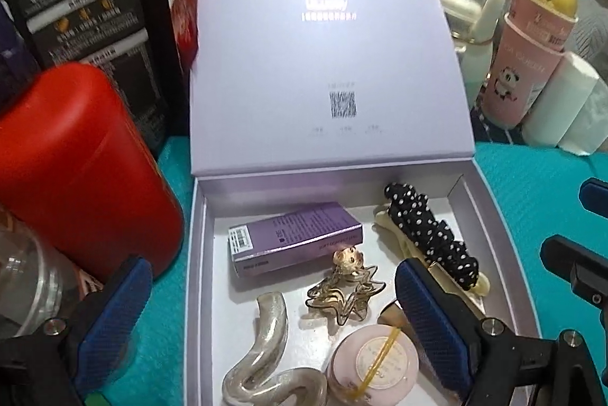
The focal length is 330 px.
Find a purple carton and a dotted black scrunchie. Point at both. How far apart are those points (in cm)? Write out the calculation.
Purple carton: at (293, 238), depth ≈ 21.4 cm
Dotted black scrunchie: at (411, 214), depth ≈ 21.4 cm
Offset across the image ≈ 8.5 cm
Depth offset = 21.4 − 21.4 = 0.0 cm
Total distance = √(offset across the image² + depth offset²) = √(8.5² + 0.0²) = 8.5 cm
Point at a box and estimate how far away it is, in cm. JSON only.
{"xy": [325, 82], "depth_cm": 23.1}
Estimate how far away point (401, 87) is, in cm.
23.1
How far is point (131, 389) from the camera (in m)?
0.179
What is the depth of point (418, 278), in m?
0.094
